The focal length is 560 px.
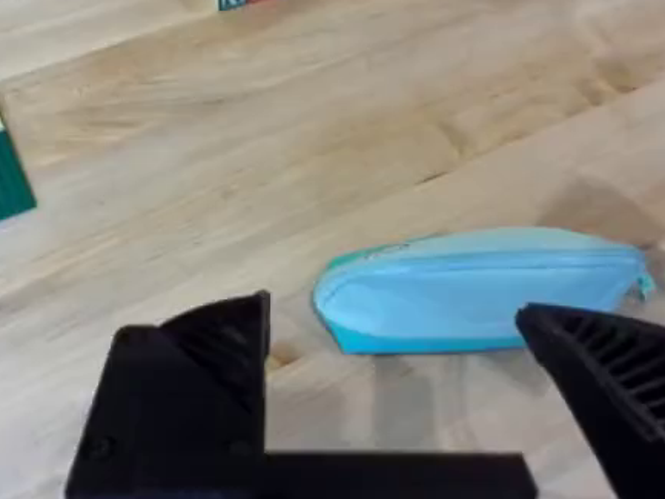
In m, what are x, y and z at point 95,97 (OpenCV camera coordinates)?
(-0.199, -0.128, 0.454)

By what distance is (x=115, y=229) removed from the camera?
0.421m

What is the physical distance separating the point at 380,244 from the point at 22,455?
0.304m

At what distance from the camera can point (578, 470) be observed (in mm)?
435

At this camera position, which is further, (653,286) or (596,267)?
(653,286)

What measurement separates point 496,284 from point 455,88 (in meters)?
0.232

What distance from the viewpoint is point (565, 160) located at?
1.725 feet

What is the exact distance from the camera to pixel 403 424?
16.47 inches

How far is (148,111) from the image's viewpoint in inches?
18.09

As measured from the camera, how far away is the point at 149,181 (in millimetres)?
439

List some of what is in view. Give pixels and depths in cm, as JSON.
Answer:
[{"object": "bag", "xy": [484, 287], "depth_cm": 37.1}]

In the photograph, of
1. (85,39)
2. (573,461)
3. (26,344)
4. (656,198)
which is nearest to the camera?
(26,344)

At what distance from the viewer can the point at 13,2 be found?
1.535 ft

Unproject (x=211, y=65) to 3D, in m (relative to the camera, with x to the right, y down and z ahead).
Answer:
(-0.107, -0.162, 0.486)

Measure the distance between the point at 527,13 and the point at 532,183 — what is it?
18.7cm

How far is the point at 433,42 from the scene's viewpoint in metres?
0.542

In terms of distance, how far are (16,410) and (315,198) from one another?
0.274m

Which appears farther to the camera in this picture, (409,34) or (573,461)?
(409,34)
